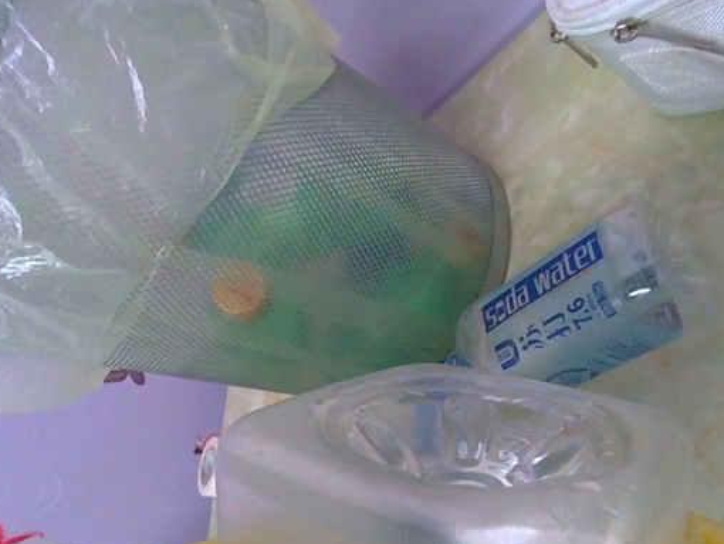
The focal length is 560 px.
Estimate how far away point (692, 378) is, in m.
0.256
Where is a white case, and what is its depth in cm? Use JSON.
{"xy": [696, 53], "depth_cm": 22.8}
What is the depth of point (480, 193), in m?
0.369
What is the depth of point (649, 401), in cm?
27.0
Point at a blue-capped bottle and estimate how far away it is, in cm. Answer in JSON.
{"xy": [621, 290], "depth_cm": 23.2}
